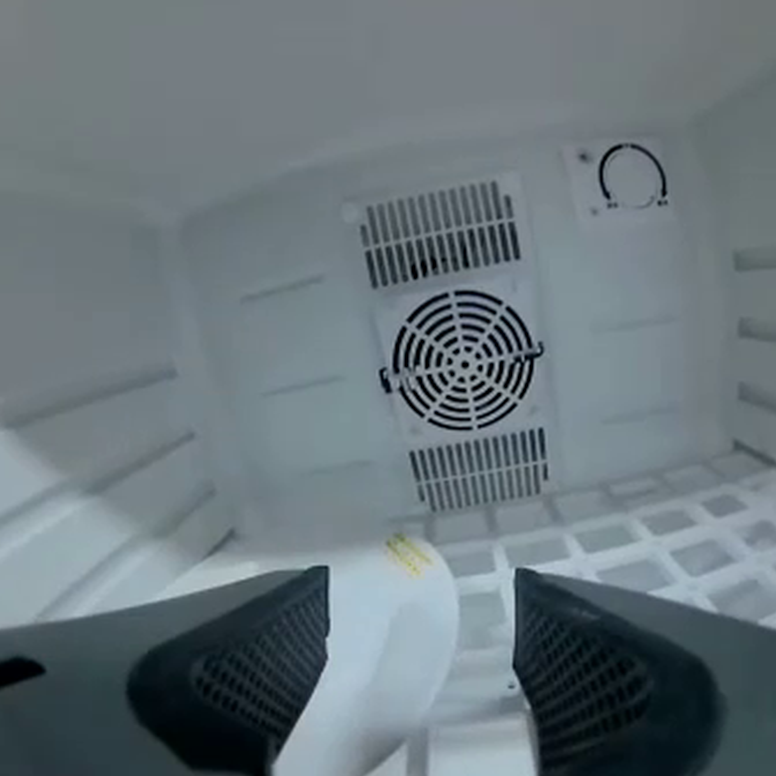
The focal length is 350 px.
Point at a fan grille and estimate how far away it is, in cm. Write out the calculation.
Location: (463, 352)
Edges: (400, 394), (524, 327)
Size in pixels = √((524 − 400)² + (394 − 327)²) = 141 px
Physical size ≈ 8.1 cm
Depth = focal length × physical size / size in pixels = 350 × 8.1 / 141 = 20.1 cm
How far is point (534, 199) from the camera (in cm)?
17.6
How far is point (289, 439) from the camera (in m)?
0.22
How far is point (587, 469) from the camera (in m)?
0.21
